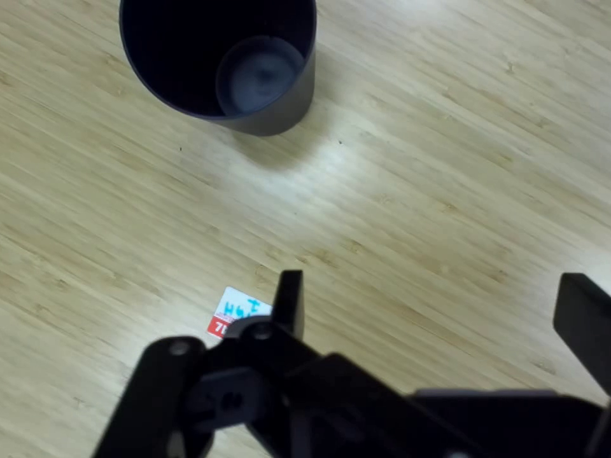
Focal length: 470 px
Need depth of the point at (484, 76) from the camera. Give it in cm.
31.0cm or so.
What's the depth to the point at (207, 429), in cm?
11.5cm or so.
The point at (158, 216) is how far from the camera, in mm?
Looks like 344mm.
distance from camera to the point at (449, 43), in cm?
The camera is 31.2cm from the point at (449, 43).
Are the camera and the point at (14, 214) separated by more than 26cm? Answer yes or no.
Yes
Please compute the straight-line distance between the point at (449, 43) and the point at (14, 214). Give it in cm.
approx 33.0cm
